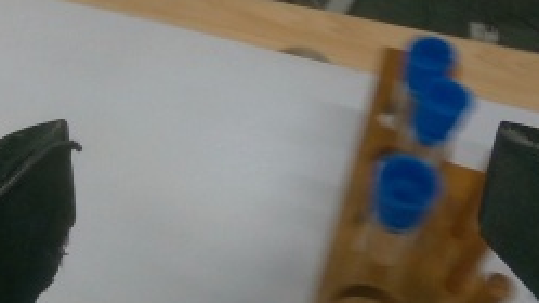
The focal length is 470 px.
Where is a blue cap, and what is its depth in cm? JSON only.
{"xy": [405, 187], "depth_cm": 12.7}
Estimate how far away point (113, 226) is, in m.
0.266
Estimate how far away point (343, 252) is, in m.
0.154
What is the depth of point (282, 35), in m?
0.419
